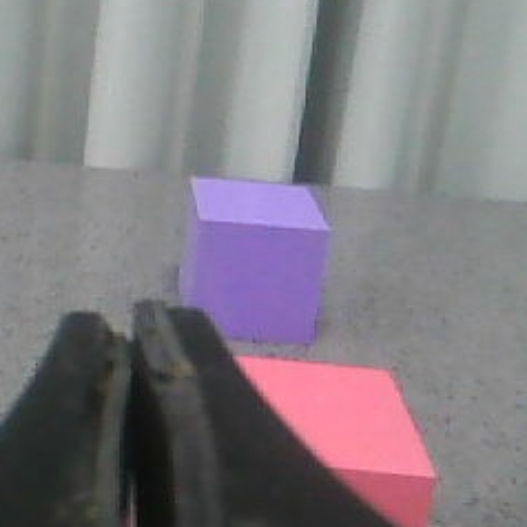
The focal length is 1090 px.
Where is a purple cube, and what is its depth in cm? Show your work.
Position in the image: (255, 240)
Opposite edges: (244, 337), (263, 185)
Apparent size = sqrt((263 - 244)**2 + (337 - 185)**2) = 153 px
Physical size ~ 7.4 cm
Distance = focal length * physical size / apparent size = 1090 * 7.4 / 153 = 52.7 cm
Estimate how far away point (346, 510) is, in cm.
7.3
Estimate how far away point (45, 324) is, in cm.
51.0
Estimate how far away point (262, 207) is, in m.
0.515
